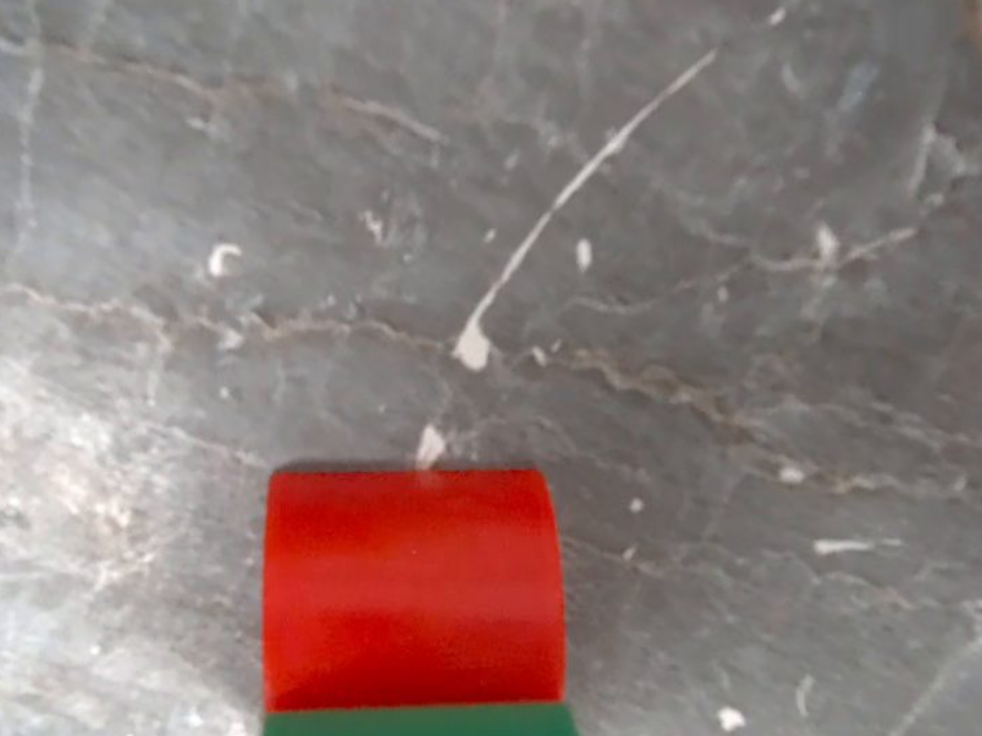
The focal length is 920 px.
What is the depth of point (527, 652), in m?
0.101
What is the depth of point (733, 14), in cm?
9.2
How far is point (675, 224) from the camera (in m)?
0.099
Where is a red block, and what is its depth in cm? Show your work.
Position in the image: (410, 610)
Edges: (264, 593), (562, 580)
Span in pixels = √((562 - 264)² + (593 - 580)²) = 298 px
Real span ≈ 3.2 cm
Depth = focal length · real span / span in pixels = 920 · 3.2 / 298 = 9.9 cm
